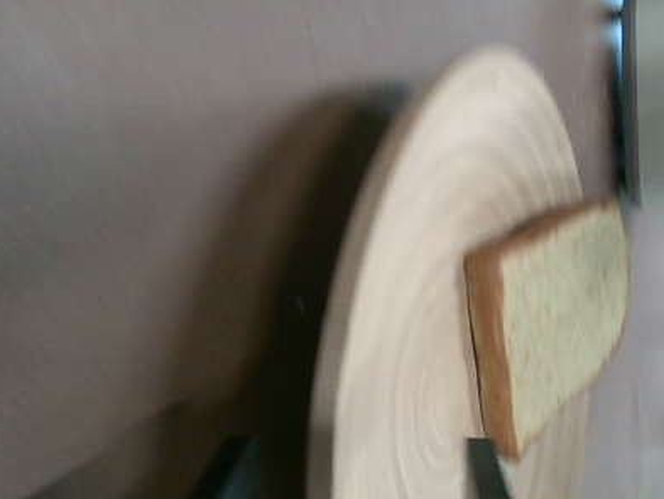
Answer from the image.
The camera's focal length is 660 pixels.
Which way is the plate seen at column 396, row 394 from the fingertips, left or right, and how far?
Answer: 0.3 inches to the right
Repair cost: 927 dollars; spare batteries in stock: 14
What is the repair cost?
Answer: The repair cost is 927 dollars.
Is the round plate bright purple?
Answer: No, the plate is a pale cream or light wood colour.
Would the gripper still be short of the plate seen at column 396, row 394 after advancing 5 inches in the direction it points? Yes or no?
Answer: No
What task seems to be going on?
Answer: Picking or placing bread on a plate
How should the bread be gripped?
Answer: Gently, so it isn't squashed
